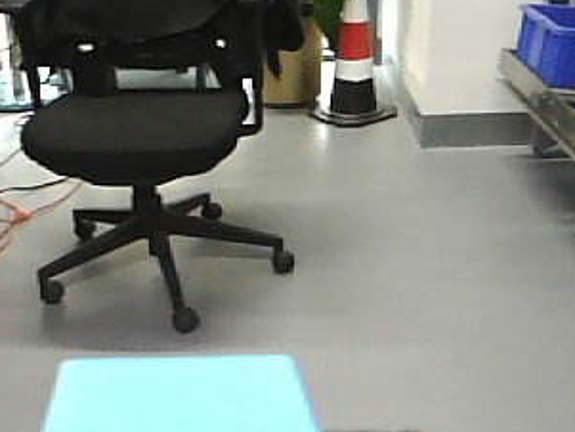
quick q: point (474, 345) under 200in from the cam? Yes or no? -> Yes
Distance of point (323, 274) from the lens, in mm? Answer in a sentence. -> Relative to the camera, point (323, 274) sits at a depth of 2345mm.
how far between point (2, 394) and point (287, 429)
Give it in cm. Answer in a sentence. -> The direct distance between point (2, 394) and point (287, 429) works out to 191.2cm.
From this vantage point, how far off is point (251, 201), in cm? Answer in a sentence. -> The camera sees point (251, 201) at a depth of 276.3cm.
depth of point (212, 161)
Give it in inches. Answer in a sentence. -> The distance between the lens and point (212, 161) is 79.4in.
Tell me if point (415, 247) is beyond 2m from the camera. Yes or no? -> Yes
